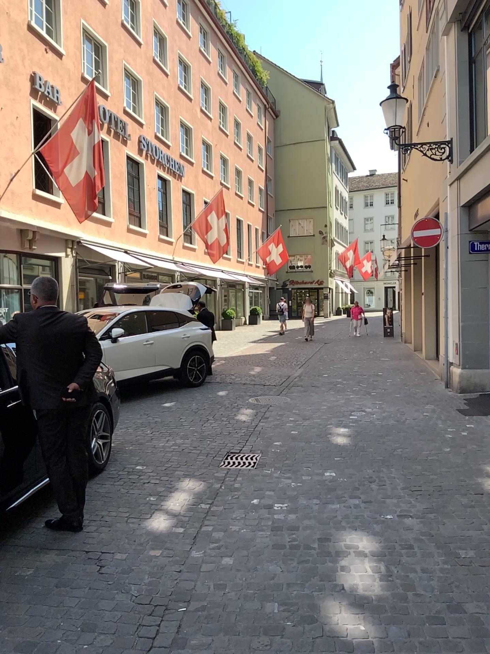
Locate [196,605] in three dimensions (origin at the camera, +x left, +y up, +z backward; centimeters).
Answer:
(27, -150, -292)

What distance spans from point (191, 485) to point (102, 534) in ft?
3.76

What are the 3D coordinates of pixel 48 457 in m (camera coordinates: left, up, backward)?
(1.44, -0.96, -3.98)

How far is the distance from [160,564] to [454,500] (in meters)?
2.32

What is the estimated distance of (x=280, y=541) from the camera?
3678 millimetres

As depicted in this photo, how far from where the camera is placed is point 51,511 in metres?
4.26

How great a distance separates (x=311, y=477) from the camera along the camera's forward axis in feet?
16.3

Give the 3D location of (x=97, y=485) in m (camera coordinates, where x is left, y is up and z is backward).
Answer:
(1.34, -1.44, -4.89)

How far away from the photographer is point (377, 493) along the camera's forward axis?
14.7 ft

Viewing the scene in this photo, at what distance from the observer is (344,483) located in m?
4.77

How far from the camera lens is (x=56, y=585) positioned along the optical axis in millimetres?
3141

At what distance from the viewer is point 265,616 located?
9.21 feet

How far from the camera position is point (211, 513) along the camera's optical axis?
422 cm

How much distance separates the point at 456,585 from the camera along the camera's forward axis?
9.85ft
